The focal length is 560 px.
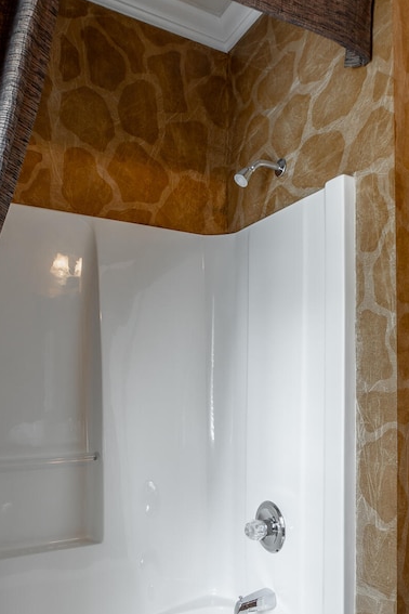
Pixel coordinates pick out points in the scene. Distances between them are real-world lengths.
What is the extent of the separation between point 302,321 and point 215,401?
58 cm

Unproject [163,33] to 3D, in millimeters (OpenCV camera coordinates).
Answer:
(-151, -1060, 2404)

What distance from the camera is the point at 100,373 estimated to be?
200cm

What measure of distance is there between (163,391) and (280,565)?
0.76 m

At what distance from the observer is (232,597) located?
1.96 meters

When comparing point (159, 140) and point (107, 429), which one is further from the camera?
point (159, 140)

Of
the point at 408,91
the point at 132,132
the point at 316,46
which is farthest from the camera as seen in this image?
the point at 132,132

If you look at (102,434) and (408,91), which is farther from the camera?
(102,434)

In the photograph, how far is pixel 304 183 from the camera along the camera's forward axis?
6.34 ft

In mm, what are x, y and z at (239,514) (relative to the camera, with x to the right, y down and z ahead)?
(128, 769, 1984)

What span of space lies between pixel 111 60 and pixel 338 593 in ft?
6.65

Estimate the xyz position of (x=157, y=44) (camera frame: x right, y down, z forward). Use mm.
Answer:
(-176, -1008, 2386)

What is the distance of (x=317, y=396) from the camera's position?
1.65 m

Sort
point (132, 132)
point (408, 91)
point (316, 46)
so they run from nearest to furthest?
point (408, 91)
point (316, 46)
point (132, 132)

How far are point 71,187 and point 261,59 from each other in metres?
0.88

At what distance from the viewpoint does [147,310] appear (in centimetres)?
211

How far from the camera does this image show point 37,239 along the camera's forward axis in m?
1.99

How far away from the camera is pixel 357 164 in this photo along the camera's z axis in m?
1.66

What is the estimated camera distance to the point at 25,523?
1.84 metres

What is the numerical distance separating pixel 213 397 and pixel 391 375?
2.87 ft

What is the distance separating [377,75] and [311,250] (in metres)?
0.50

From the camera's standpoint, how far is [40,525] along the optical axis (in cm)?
186
